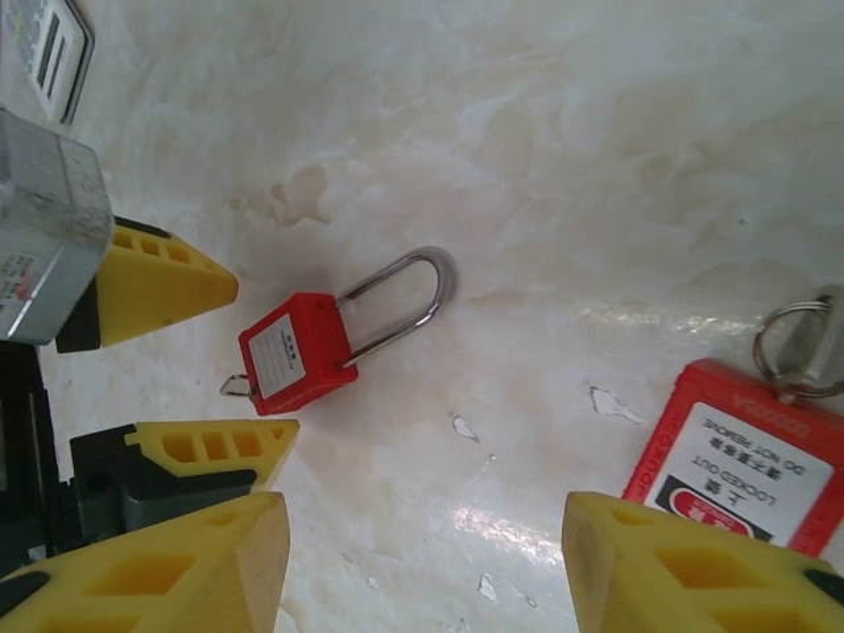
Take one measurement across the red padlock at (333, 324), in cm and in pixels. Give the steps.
Physical size: about 3.4 cm
Opposite edges: (317, 293), (355, 365)
Size in pixels = sqrt((355 - 317)^2 + (365 - 293)^2) = 81 px
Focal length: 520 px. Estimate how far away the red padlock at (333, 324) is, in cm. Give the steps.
Distance = focal length * physical size / size in pixels = 520 * 3.4 / 81 = 21.8 cm
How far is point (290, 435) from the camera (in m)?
0.19
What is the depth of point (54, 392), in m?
0.44
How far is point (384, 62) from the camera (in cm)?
20.4
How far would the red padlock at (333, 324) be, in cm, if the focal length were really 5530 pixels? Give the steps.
Distance = focal length * physical size / size in pixels = 5530 * 3.4 / 81 = 232.1 cm
